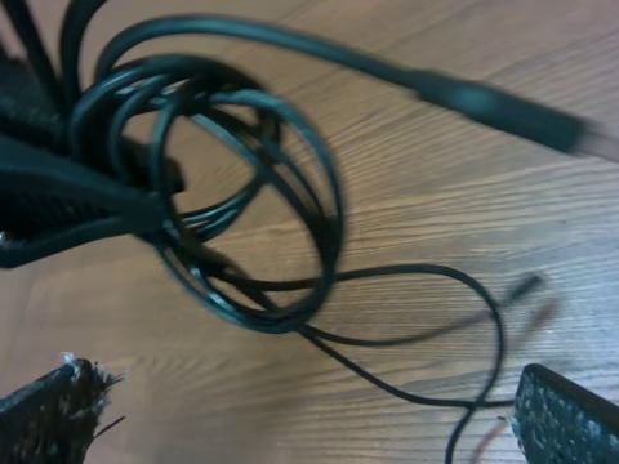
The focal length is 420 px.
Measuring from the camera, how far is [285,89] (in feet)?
2.020

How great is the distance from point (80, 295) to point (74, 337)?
7.7 centimetres

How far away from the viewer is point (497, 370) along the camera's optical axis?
0.328 m

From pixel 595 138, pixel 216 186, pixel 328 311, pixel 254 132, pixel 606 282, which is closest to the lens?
pixel 254 132

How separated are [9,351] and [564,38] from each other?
42.25 inches

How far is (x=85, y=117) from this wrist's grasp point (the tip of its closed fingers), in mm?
105

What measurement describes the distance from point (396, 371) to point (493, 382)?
8.3cm

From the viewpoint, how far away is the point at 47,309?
0.832 metres

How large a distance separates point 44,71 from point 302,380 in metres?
0.366

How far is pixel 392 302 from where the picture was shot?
40.1 cm

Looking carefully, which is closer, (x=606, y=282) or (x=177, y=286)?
(x=606, y=282)

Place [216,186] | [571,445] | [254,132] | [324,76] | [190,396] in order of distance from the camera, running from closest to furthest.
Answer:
1. [571,445]
2. [254,132]
3. [190,396]
4. [324,76]
5. [216,186]

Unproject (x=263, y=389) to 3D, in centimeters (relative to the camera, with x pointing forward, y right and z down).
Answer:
(45.6, -5.0, 17.2)

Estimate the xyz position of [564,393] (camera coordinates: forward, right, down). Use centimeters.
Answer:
(7.8, 4.9, 3.1)

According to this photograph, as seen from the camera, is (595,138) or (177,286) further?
(177,286)

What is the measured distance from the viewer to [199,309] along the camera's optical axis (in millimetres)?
562

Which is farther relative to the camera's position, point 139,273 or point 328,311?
point 139,273

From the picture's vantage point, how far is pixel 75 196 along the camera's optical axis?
5.23 inches

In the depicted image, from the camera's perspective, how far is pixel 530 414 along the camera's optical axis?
90 millimetres

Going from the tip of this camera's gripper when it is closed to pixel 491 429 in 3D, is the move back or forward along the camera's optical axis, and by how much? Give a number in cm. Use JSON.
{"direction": "forward", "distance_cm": 22.1}

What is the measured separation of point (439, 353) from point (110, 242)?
0.638 metres

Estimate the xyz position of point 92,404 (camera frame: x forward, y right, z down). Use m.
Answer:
(0.089, -0.046, 0.037)

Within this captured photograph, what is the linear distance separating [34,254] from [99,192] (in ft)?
0.161

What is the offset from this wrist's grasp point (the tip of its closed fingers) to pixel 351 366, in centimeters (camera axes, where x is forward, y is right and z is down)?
(30.8, 4.0, 9.5)

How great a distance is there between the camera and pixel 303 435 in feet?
1.342

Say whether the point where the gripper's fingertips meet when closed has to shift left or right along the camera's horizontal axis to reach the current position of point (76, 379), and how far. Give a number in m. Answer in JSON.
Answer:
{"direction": "left", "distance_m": 0.048}

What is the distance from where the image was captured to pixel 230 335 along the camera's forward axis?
0.512 m
